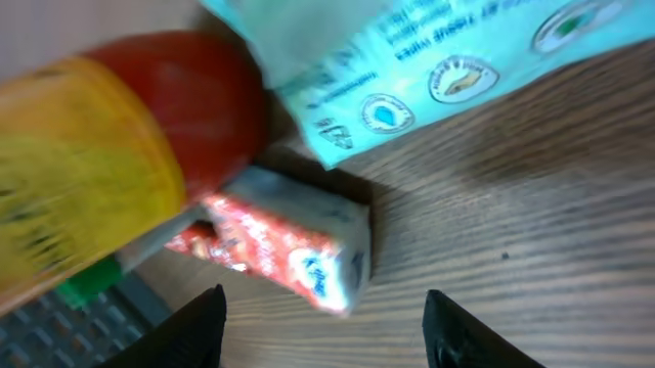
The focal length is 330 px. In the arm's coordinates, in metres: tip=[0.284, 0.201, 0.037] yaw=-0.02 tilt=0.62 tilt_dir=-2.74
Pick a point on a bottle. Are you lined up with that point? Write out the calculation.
Bottle: pixel (133, 122)
Going straight down, the gripper lands at: (394, 207)
Gap right in the picture ≈ -0.059 m
Gap up in the picture ≈ 0.043 m
Picture right, in the arm's axes = (cos(yaw), sin(yaw)) = (cos(-0.02), sin(-0.02)) = (1.000, -0.020)
Picture up, in the arm's axes = (-sin(yaw), cos(yaw)) = (0.020, 1.000)
Move = gap right · picture right + gap up · picture up = -0.059 · (1.000, -0.020) + 0.043 · (0.020, 1.000) = (-0.058, 0.044) m
New position = tip + move = (0.284, 0.201) + (-0.058, 0.044) = (0.226, 0.245) m
Length of the move = √((-0.058)² + 0.044²) = 0.073 m
Lined up (within 0.02 m)? 0.073 ≥ 0.02, so no
